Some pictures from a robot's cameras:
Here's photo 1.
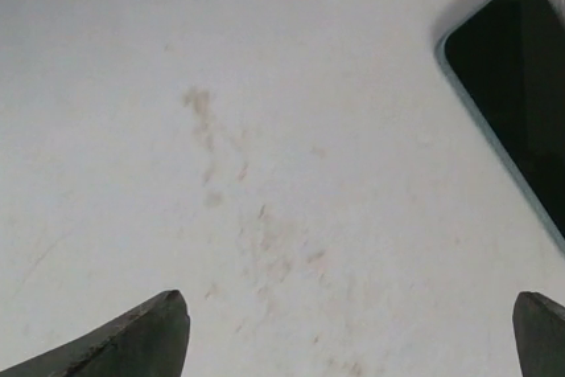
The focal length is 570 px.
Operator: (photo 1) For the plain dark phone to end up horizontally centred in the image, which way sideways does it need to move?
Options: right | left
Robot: left
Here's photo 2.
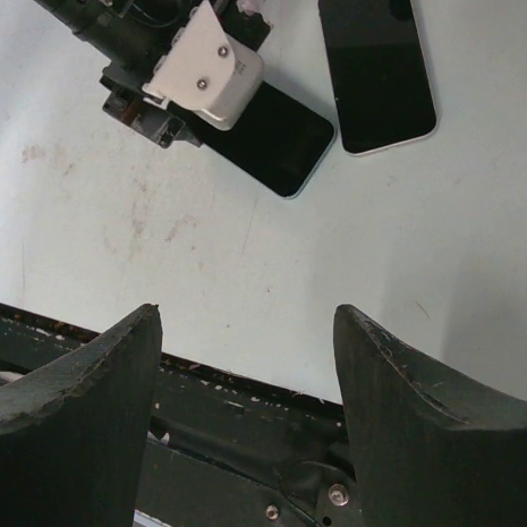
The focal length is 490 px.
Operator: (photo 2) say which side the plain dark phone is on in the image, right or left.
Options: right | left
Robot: right
